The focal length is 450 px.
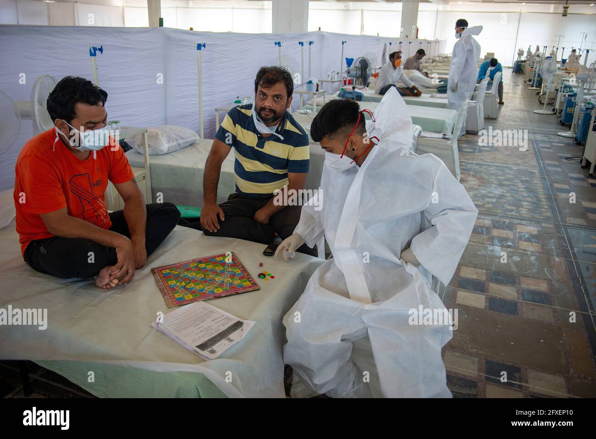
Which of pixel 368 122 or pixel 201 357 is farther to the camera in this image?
pixel 368 122

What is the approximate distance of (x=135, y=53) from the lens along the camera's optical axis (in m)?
3.86

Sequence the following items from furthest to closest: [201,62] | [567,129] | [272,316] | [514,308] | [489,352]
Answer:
1. [567,129]
2. [201,62]
3. [514,308]
4. [489,352]
5. [272,316]

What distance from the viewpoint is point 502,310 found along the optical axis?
240cm

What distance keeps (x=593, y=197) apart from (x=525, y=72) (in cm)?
1452

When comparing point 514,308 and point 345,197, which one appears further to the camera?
point 514,308

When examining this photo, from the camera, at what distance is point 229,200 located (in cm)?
246

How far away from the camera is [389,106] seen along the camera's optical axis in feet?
5.57

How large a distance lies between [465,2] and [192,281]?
2159 centimetres

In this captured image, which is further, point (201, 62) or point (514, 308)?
point (201, 62)

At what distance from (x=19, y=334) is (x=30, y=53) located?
209 centimetres

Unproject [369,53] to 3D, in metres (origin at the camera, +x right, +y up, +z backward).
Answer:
(1.03, 2.38, -6.41)

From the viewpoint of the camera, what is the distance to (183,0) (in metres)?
19.9

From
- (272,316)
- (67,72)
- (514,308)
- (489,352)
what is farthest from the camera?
(67,72)

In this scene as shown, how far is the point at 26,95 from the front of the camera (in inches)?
110

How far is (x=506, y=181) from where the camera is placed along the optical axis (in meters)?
4.73

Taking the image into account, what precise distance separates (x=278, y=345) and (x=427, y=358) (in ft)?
1.68

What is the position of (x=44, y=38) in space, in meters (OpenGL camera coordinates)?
(-1.65, 1.18, -2.91)

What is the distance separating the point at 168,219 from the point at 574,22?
2223 cm

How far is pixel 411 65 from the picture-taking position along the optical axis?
8.82m

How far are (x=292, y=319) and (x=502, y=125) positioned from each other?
7.57m

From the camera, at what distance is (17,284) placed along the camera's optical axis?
1.65 metres

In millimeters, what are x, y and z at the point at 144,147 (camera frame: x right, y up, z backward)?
(-1012, 470, -2934)
